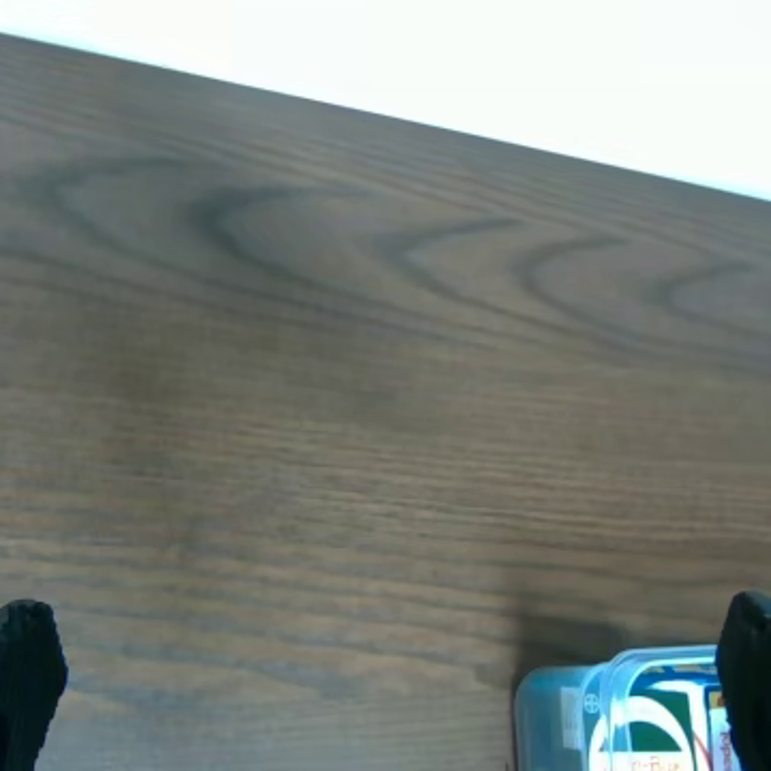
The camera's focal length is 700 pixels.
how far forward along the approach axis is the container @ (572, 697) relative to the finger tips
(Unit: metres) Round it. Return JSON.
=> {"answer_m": 0.15}
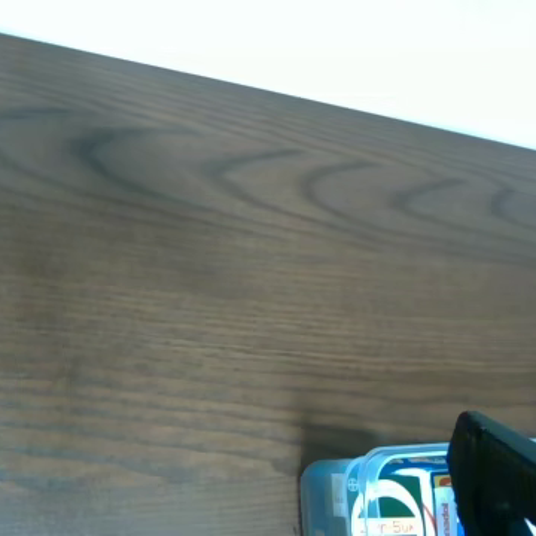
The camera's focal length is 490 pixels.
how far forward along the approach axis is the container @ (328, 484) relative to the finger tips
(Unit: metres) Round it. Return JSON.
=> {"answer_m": 0.15}
